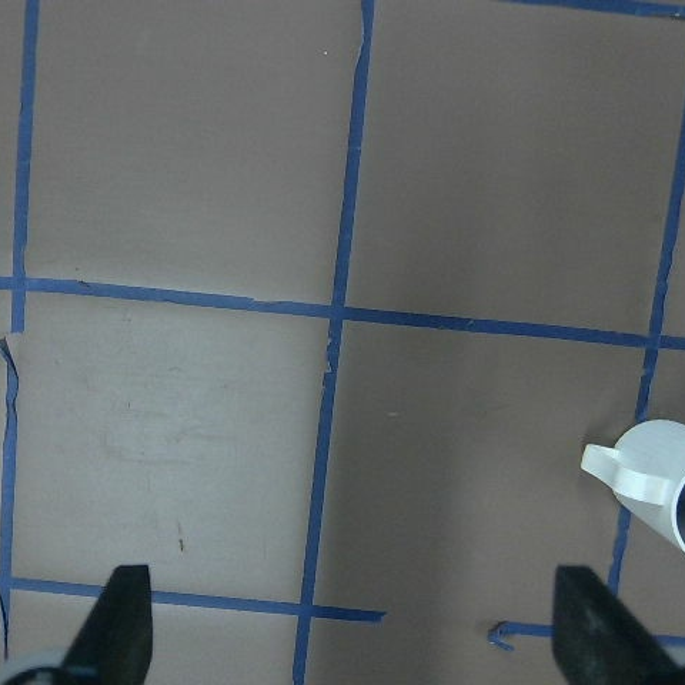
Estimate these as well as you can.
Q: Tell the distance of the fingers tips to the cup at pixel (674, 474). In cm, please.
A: About 34.9 cm
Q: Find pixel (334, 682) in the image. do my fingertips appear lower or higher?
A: Higher
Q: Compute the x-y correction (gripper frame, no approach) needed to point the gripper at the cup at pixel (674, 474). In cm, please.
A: Right by 22.9 cm / down by 5.3 cm
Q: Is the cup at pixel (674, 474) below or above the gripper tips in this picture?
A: Above
